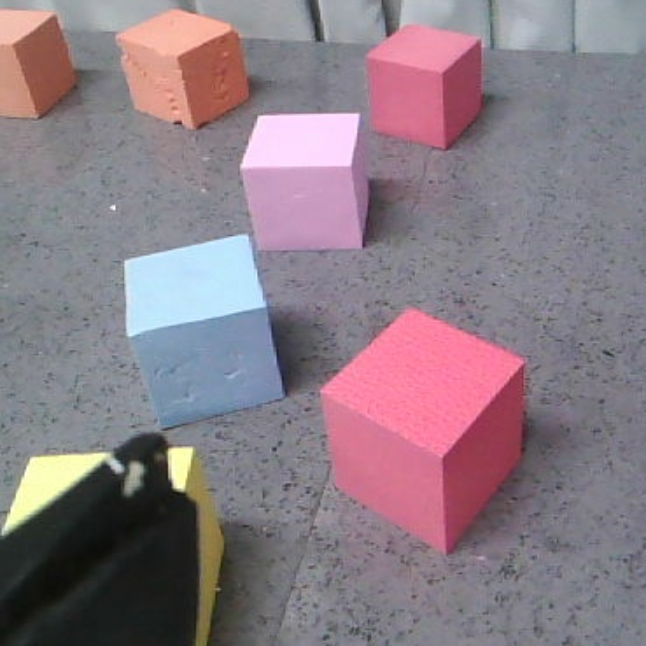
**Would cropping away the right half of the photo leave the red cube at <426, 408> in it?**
No

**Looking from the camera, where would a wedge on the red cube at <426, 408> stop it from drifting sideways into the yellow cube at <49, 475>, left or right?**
Left

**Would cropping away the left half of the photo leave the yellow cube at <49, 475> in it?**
No

